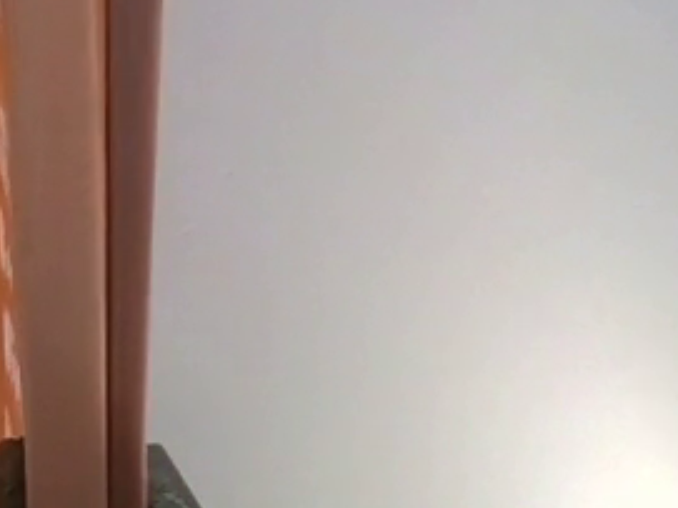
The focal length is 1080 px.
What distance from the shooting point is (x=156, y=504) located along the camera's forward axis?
11.1 cm

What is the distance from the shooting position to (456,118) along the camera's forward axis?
18.08 inches

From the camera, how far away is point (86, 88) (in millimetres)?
91

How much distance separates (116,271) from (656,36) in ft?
1.33

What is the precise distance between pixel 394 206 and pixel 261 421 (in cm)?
11.4

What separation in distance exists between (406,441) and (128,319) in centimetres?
42.3

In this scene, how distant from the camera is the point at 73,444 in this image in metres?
0.09

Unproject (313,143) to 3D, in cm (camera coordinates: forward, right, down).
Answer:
(44.8, -1.2, -4.4)

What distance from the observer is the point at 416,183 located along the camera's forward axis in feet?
1.53

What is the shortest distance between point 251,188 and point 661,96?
0.17 meters

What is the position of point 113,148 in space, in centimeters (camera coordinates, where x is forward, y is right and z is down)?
(9.5, -2.0, -0.9)

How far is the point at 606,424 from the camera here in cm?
53.4

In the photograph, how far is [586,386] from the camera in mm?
525

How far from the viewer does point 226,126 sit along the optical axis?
43.5cm

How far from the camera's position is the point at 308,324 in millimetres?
480

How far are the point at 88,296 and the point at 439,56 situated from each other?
1.206ft

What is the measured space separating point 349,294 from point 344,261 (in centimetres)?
1.5

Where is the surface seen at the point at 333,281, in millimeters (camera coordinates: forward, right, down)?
(475, -4, 12)
